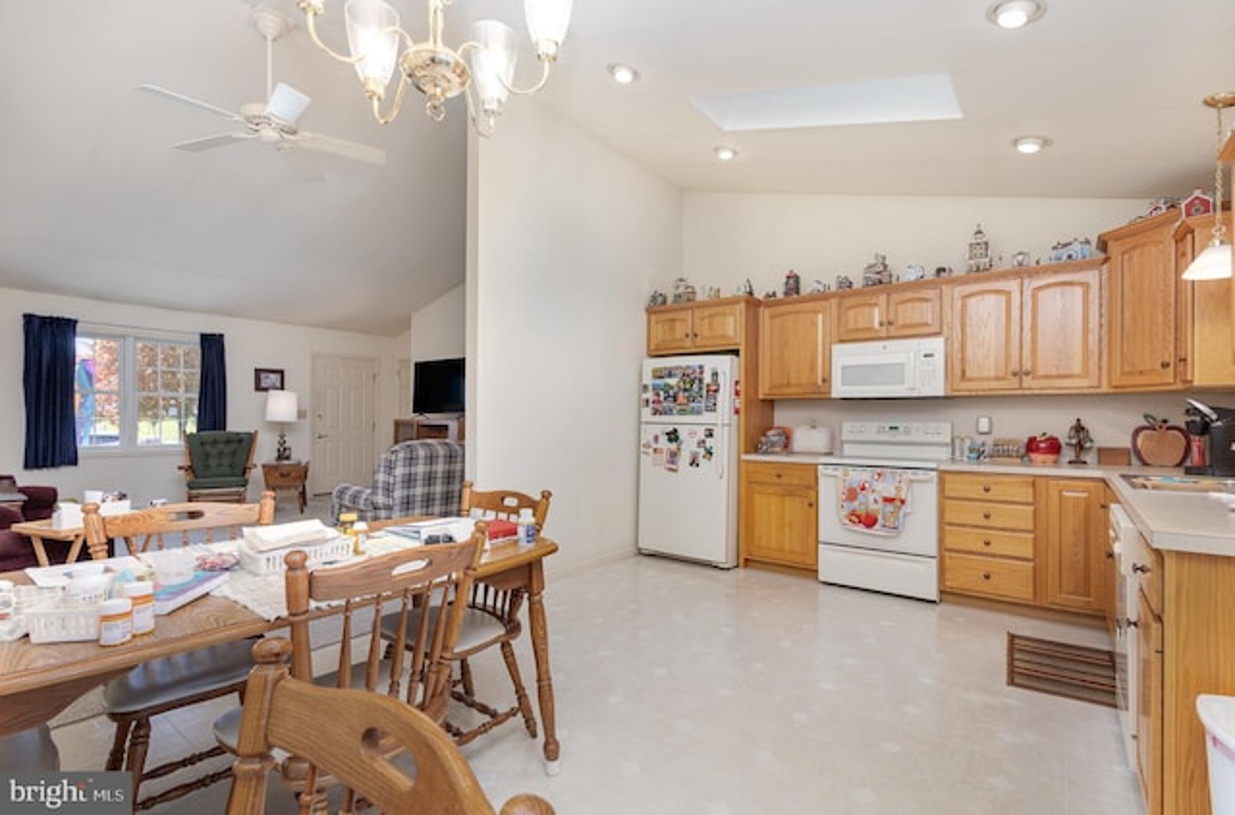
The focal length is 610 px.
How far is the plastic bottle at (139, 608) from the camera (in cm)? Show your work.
Edge pixels: (136, 580), (148, 633)
True size: about 11.0 cm
Size in the image = sqrt((148 - 136)^2 + (633 - 580)^2) = 54 px
Depth = focal length * true size / size in the image = 610 * 11.0 / 54 = 124.3 cm
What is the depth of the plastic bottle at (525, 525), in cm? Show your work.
Edge pixels: (526, 508), (526, 546)
True size: about 12.8 cm
Size in the image = 546 - 508 = 38 px
Depth = focal length * true size / size in the image = 610 * 12.8 / 38 = 205.5 cm
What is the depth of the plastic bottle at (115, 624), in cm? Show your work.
Edge pixels: (115, 598), (115, 645)
True size: about 9.0 cm
Size in the image = 645 - 598 = 47 px
Depth = focal length * true size / size in the image = 610 * 9.0 / 47 = 116.8 cm
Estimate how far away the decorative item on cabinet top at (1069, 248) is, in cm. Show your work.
Edge pixels: (1049, 255), (1094, 250)
True size: about 27.3 cm
Size in the image = sqrt((1094 - 1049)^2 + (255 - 250)^2) = 45 px
Depth = focal length * true size / size in the image = 610 * 27.3 / 45 = 370.1 cm
